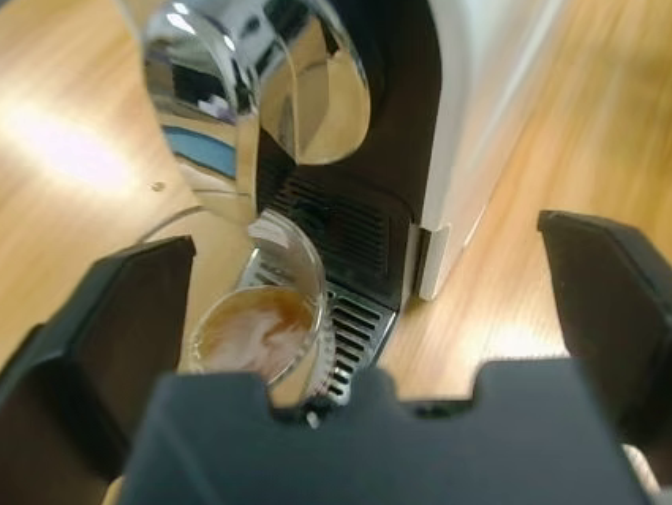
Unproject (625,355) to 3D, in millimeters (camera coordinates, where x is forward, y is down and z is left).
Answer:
(83, 19, -53)

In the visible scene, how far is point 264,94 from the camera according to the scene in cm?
10.0

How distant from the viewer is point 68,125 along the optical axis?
33.8cm

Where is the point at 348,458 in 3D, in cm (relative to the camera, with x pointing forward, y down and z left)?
(4.8, 2.1, -0.1)

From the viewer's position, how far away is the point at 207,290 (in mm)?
271

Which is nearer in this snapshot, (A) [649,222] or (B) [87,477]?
(B) [87,477]

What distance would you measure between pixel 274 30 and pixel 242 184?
0.117 ft

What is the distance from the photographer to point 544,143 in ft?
1.00

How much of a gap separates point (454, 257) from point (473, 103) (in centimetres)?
14.7

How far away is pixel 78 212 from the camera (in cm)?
30.5

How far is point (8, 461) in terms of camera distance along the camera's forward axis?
6.7cm

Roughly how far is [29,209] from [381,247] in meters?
0.25

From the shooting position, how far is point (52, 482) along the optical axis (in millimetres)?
75

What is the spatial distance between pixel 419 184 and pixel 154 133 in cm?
25.2

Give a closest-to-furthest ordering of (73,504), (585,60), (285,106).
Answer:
(73,504), (285,106), (585,60)

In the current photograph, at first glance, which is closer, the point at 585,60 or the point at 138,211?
the point at 138,211

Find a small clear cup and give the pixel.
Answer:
[272, 322]

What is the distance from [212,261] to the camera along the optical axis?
280mm

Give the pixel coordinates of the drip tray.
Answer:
(350,322)
